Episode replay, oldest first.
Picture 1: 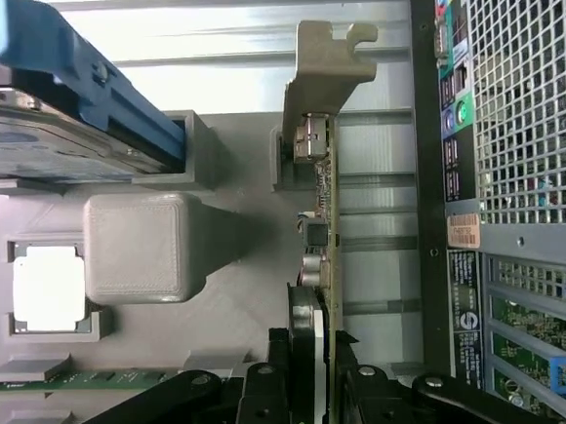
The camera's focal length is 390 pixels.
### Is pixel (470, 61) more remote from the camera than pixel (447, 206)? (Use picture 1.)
No.

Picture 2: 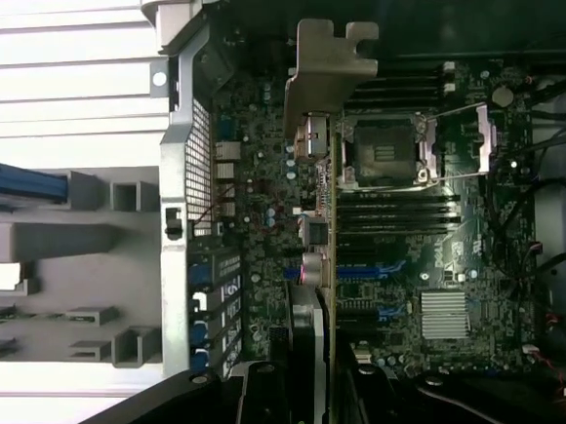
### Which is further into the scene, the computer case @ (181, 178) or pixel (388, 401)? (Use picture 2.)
I'd go with the computer case @ (181, 178).

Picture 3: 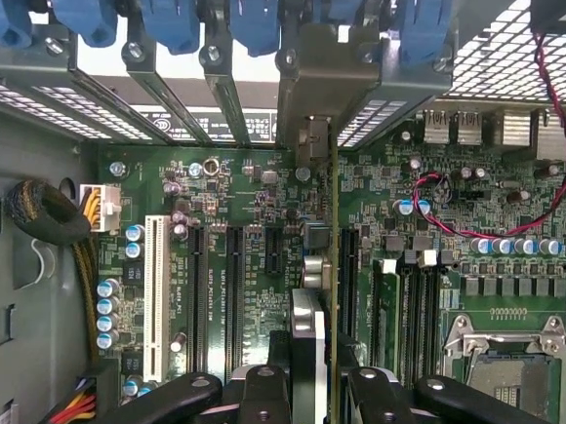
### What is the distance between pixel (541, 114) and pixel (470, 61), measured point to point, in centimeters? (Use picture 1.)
Close to 6 centimetres.

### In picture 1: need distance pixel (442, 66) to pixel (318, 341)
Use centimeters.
About 18 centimetres apart.

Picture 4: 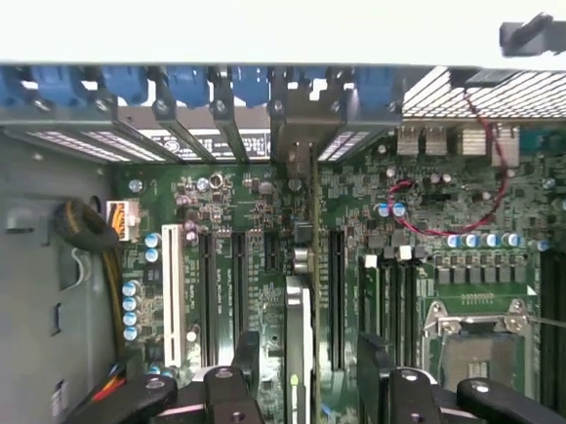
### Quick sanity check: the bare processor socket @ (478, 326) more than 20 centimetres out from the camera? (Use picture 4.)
Yes.

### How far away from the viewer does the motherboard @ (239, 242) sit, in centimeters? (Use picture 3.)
21 centimetres.

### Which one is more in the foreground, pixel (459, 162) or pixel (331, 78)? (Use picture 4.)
That's pixel (331, 78).

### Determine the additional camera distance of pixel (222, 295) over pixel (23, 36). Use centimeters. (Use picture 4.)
Approximately 15 centimetres.

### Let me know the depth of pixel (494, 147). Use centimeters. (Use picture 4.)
22 centimetres or so.

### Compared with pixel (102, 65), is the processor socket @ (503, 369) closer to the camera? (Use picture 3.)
No.

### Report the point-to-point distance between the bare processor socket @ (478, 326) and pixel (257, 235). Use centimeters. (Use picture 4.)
Estimated: 16 centimetres.

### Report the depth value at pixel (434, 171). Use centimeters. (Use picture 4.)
Estimated at 25 centimetres.

